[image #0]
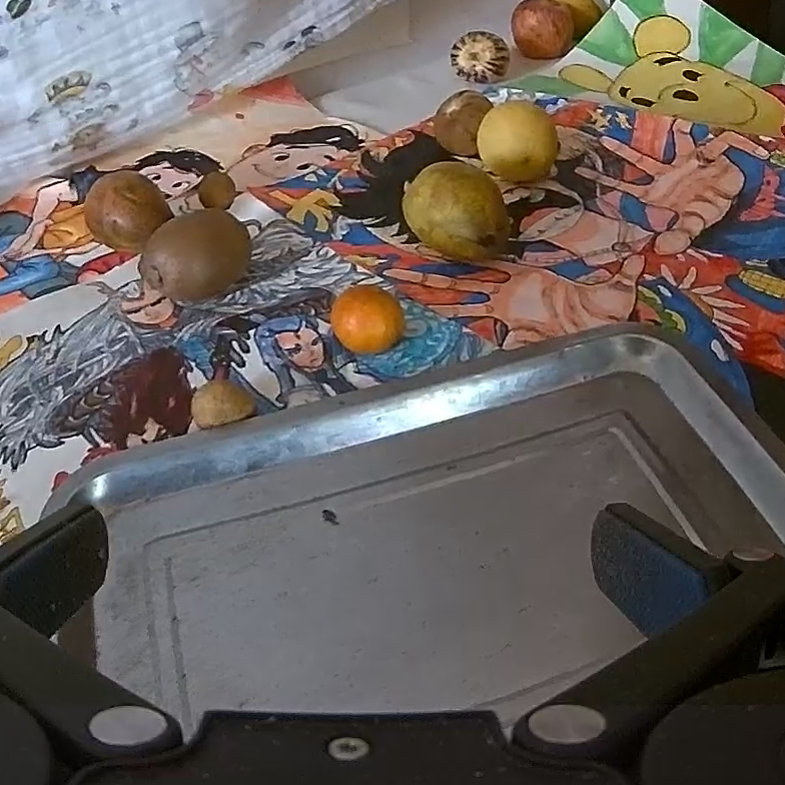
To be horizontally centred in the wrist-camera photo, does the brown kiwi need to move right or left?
Right.
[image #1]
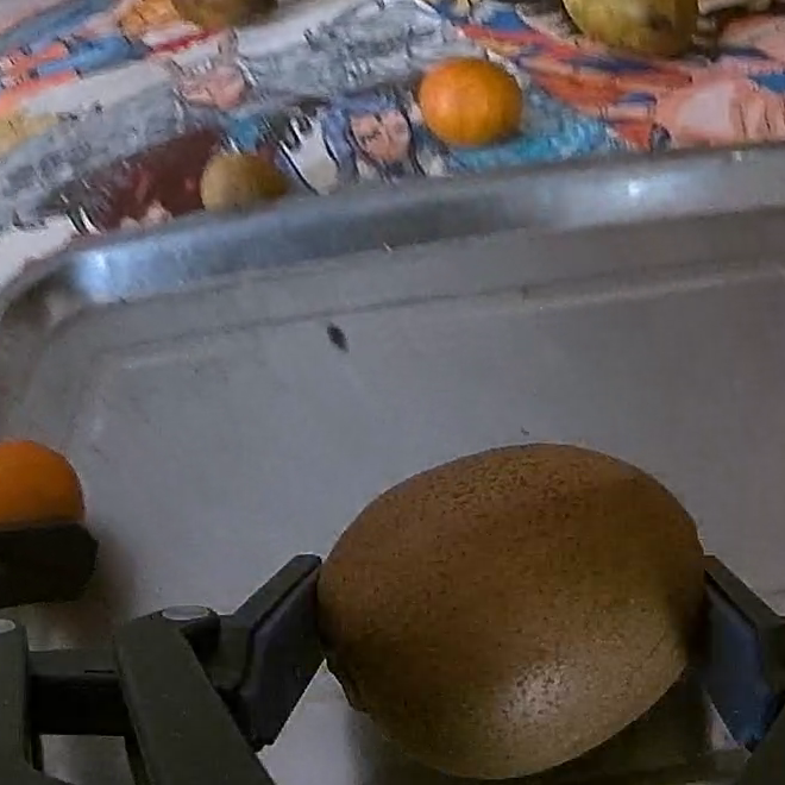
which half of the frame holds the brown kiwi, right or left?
Right.
